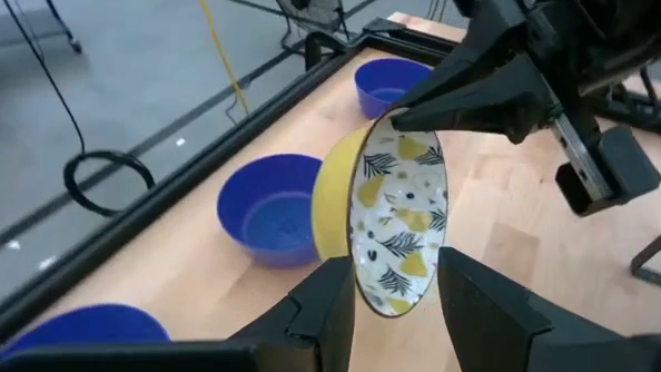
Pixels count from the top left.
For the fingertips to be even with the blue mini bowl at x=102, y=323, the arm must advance 5 in.
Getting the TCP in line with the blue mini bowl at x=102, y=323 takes 8 in left and 5 in down.
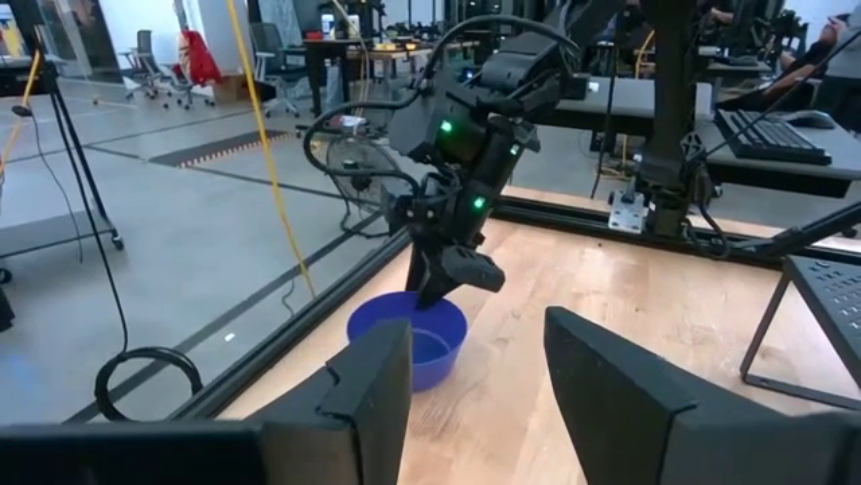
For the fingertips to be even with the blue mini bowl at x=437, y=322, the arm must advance 12 in.
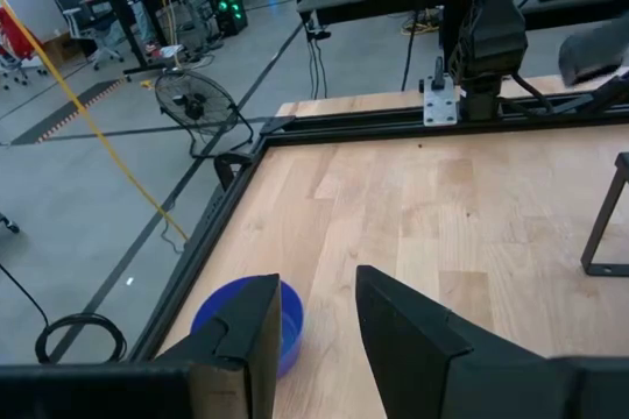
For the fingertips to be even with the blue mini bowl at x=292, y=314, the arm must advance 10 in.
